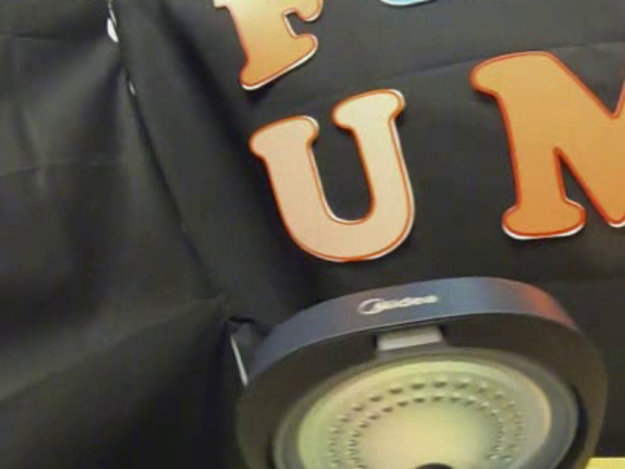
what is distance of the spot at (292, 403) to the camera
About 0.259 m from the camera.
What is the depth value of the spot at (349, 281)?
0.883 m from the camera.
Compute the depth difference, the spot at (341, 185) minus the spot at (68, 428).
The spot at (341, 185) sits 0.188 m further back.
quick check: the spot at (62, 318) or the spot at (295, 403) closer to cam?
The spot at (295, 403) is nearer.
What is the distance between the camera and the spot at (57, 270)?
Roughly 0.783 m from the viewpoint.
